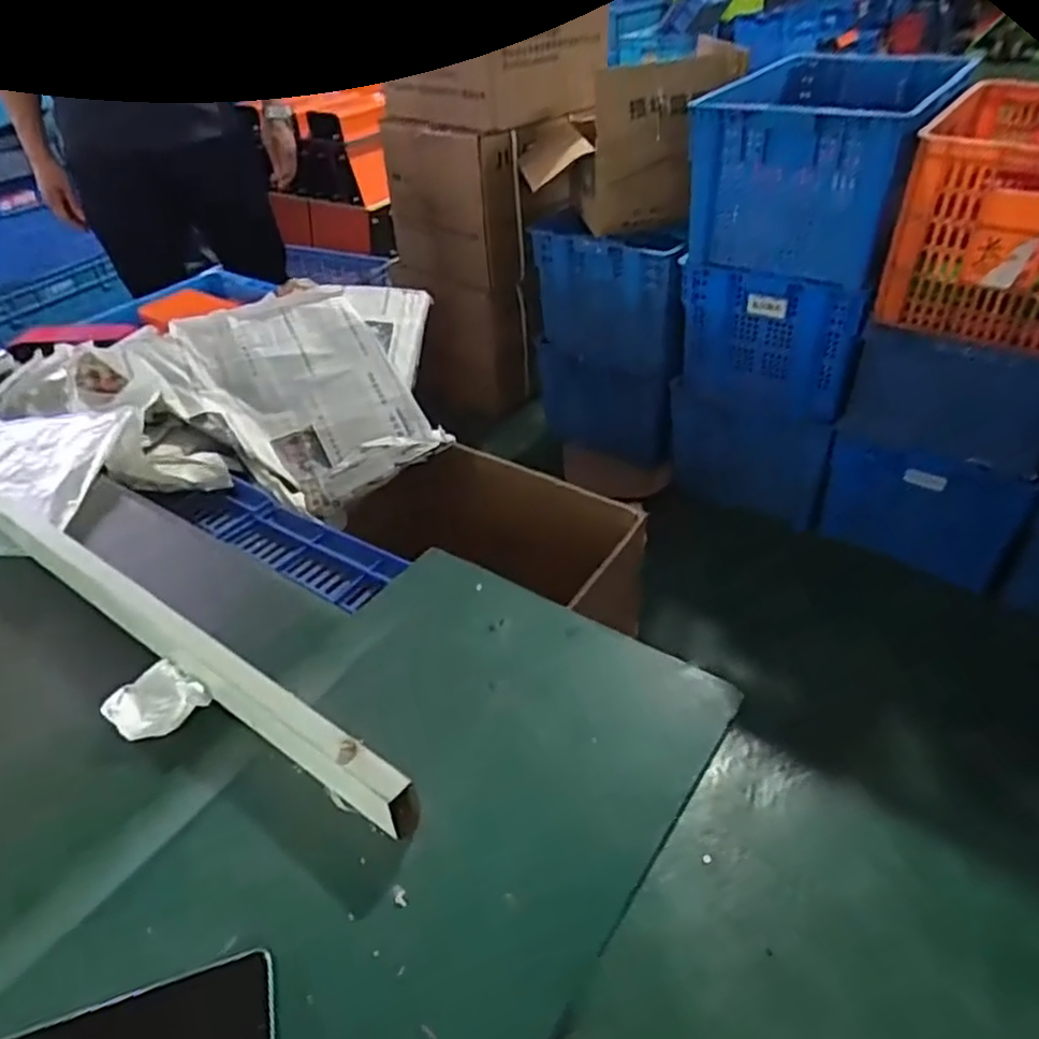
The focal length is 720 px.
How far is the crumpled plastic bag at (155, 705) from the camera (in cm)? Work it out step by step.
Edges: (117, 732), (191, 677)
Real size: about 6.7 cm
Apparent size = sqrt((191 - 117)^2 + (732 - 677)^2) = 92 px
Depth = focal length * real size / apparent size = 720 * 6.7 / 92 = 52.4 cm
